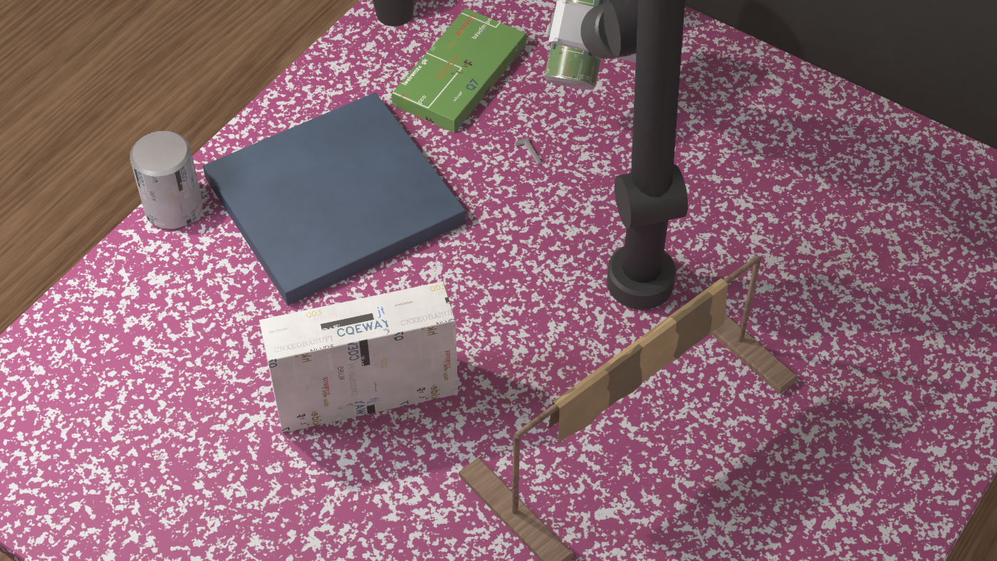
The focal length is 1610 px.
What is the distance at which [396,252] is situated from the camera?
6.578 ft

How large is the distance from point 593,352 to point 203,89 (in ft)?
5.246

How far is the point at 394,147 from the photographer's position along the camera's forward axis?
208.4cm

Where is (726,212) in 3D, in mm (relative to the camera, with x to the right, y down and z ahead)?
(290, -87, 2054)

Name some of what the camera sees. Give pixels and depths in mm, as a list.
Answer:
- hex key [530, 148]: 2111 mm

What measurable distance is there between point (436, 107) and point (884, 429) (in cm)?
71.5

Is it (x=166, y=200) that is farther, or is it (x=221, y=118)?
(x=221, y=118)

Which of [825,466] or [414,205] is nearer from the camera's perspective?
[825,466]

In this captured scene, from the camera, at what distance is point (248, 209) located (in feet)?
6.627

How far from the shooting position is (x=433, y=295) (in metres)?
1.789

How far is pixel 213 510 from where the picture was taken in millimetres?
1794

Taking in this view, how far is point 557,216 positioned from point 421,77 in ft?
0.934

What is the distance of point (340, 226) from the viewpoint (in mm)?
2004

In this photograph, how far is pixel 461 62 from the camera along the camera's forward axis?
2.178 meters

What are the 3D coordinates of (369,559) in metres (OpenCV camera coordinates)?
(-0.140, 0.305, 1.758)

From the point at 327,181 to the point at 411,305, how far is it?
0.332 metres

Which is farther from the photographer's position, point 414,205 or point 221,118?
point 221,118

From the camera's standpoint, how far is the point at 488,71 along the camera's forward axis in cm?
216.8
